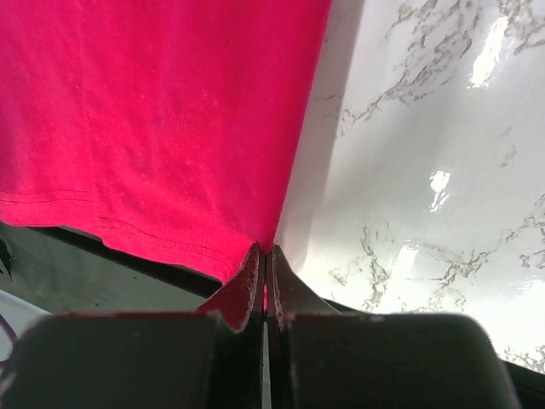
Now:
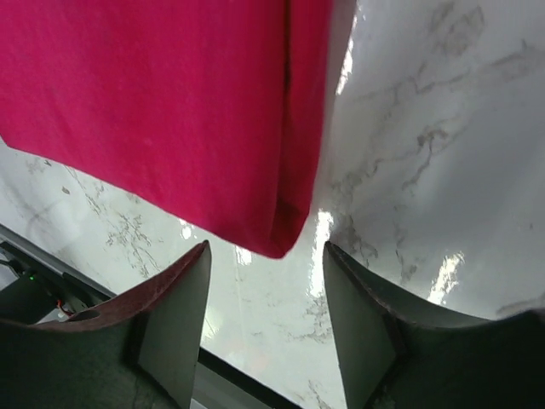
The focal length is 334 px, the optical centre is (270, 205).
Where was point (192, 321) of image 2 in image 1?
on the gripper
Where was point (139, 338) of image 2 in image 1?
on the gripper
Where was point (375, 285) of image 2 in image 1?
on the gripper
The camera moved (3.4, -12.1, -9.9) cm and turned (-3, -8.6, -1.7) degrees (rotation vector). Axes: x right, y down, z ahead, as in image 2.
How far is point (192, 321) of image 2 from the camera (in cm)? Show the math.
Same point in image 1: it moves with the camera, so can't triangulate
Depth ≈ 11.4 cm
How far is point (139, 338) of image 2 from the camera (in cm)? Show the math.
Same point in image 1: it moves with the camera, so can't triangulate
Depth ≈ 6.9 cm
